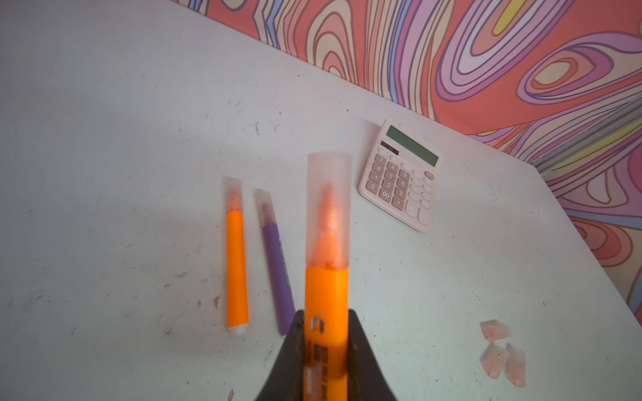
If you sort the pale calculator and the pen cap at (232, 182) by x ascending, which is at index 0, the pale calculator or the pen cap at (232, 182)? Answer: the pen cap
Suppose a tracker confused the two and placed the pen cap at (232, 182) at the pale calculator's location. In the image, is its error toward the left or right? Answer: right
